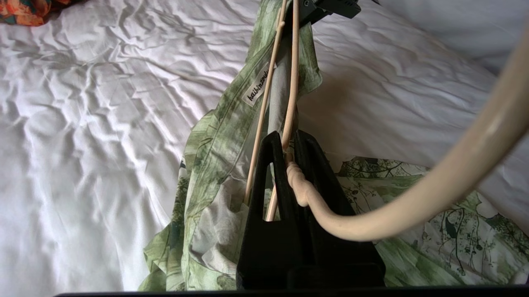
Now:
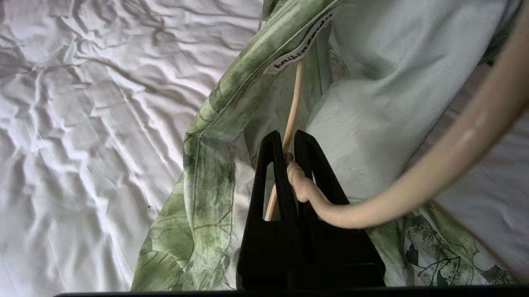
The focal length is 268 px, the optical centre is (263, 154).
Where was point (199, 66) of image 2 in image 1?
[226, 61]
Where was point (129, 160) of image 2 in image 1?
[164, 132]
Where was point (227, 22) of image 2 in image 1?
[248, 30]
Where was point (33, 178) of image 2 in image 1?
[81, 145]
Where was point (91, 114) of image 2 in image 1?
[132, 96]
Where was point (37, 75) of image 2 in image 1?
[88, 68]
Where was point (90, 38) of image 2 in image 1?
[132, 42]
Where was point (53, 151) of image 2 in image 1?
[99, 124]
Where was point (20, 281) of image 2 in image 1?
[70, 223]
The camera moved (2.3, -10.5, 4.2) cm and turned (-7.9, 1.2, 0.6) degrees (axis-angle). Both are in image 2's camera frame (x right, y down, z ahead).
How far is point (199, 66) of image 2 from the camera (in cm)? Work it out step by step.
In image 1: (226, 61)
Lens distortion: small
Corrected for the turn = (226, 61) rotated by (7.9, -1.2, -0.6) degrees = (217, 17)
Parallax in y = 17 - 66 = -49 px
Pixels from centre = 17 - 154 = -137 px
Depth = (focal length * move down - pixels from centre * move ahead) / parallax = (268 * (-10.5) - (-137) * 4.2) / (-49) = (-2814 - (-575.4)) / (-49) = -2238.6 / (-49) = 45.7 cm
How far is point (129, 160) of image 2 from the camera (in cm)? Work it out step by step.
In image 1: (164, 132)
Lens distortion: small
Corrected for the turn = (164, 132) rotated by (7.9, -1.2, -0.6) degrees = (155, 95)
Parallax in y = 95 - 160 = -65 px
Pixels from centre = 95 - 154 = -59 px
Depth = (focal length * move down - pixels from centre * move ahead) / parallax = (268 * (-10.5) - (-59) * 4.2) / (-65) = (-2814 - (-247.8)) / (-65) = -2566.2 / (-65) = 39.5 cm
